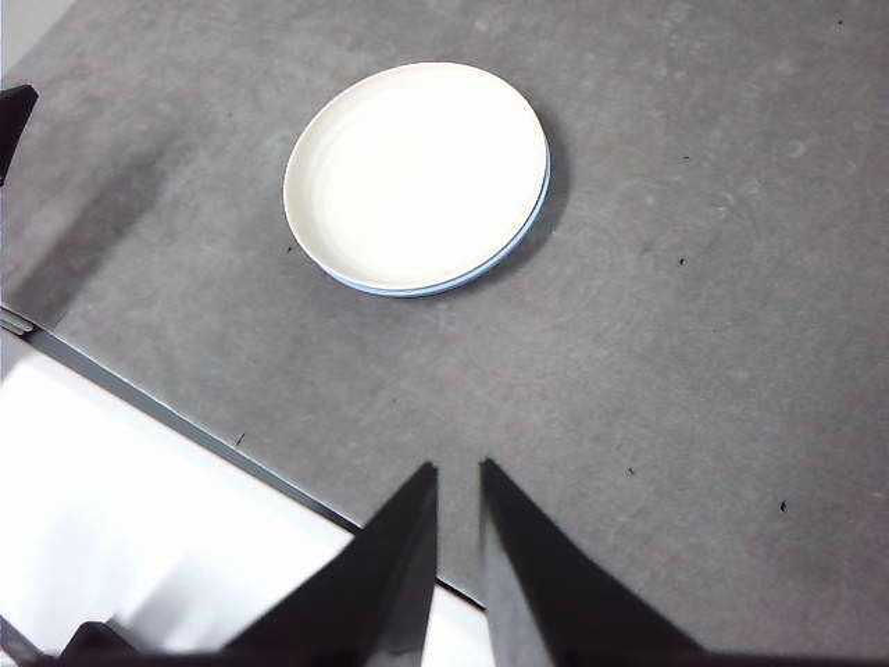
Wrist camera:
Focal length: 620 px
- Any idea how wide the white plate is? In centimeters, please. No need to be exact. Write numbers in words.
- Twenty centimetres.
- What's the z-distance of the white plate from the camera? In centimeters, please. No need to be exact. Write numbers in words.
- Fifty centimetres.
